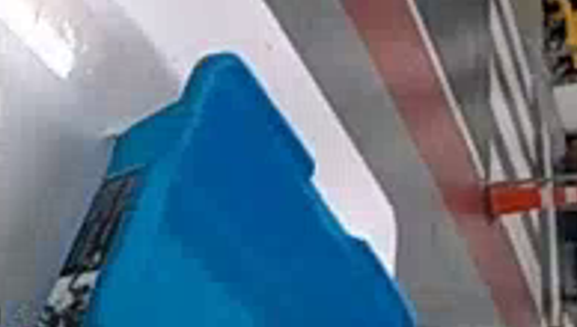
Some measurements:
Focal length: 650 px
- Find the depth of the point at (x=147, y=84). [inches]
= 15.8
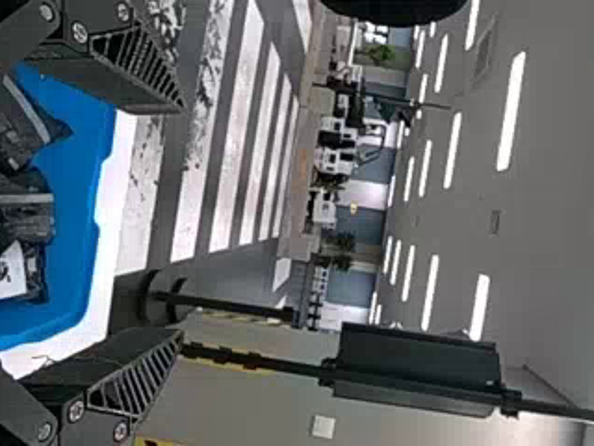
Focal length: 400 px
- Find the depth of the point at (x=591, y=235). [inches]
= 98.4
